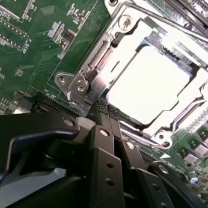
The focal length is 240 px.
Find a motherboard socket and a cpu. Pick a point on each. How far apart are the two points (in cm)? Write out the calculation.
Motherboard socket: at (83, 80), depth ~ 15.2 cm
Cpu: at (150, 80), depth ~ 14.9 cm
Offset in the image plane ~ 4.2 cm
Depth offset = 15.2 - 14.9 = 0.3 cm
Distance = sqrt(offset in the image plane**2 + depth offset**2) = sqrt(4.2**2 + 0.3**2) = 4.2 cm
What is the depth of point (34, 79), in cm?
15.8
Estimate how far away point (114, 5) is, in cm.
13.2
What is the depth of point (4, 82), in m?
0.16
